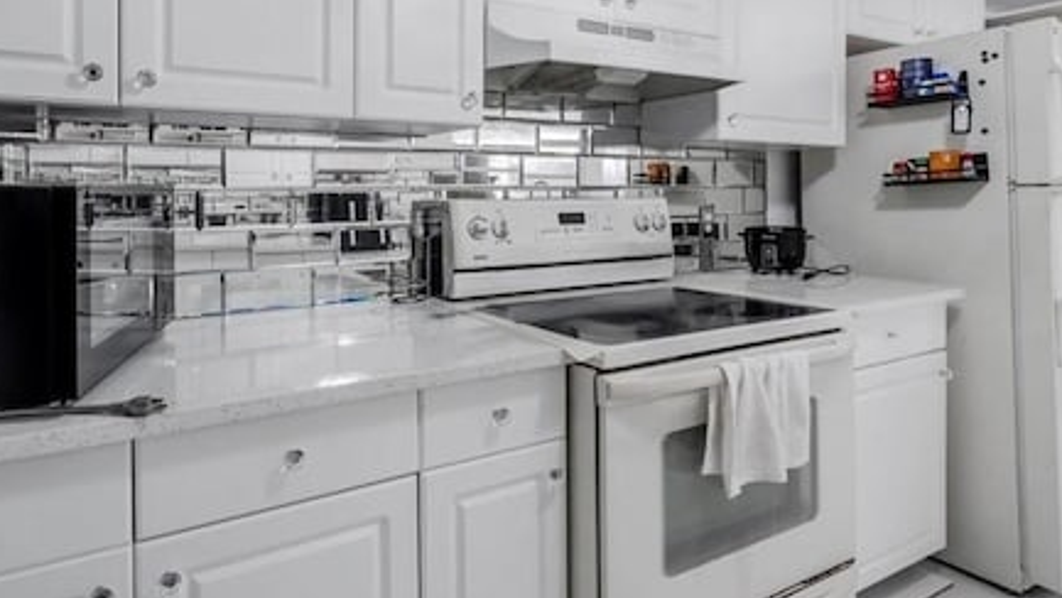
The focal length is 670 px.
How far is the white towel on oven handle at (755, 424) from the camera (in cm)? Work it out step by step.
Endpoints: (739, 358), (739, 496)
Real span ≈ 30.0 cm
Apparent span = 496 - 358 = 138 px
Depth = focal length * real span / apparent span = 670 * 30.0 / 138 = 145.7 cm
